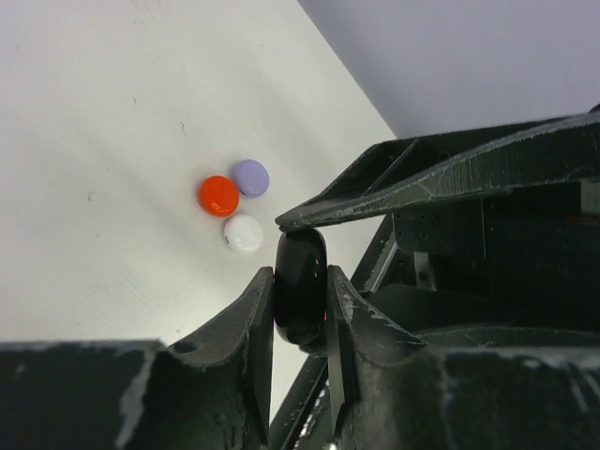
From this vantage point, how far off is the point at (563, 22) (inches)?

21.5

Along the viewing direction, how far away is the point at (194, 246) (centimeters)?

40.8

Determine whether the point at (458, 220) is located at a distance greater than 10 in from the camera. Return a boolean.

False

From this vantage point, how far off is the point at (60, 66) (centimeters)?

36.6

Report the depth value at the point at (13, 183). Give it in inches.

12.5

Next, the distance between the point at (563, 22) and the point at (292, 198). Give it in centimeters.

48.7

